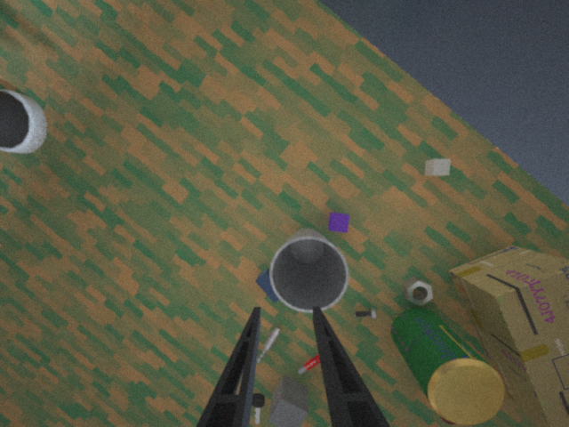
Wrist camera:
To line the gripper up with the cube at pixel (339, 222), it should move 75 millimeters right and 14 millimeters up.
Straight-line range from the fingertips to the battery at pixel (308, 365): 269 millimeters.
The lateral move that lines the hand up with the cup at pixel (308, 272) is 34 millimeters right.
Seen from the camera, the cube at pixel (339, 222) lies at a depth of 308 millimeters.
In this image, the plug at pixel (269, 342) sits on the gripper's left.
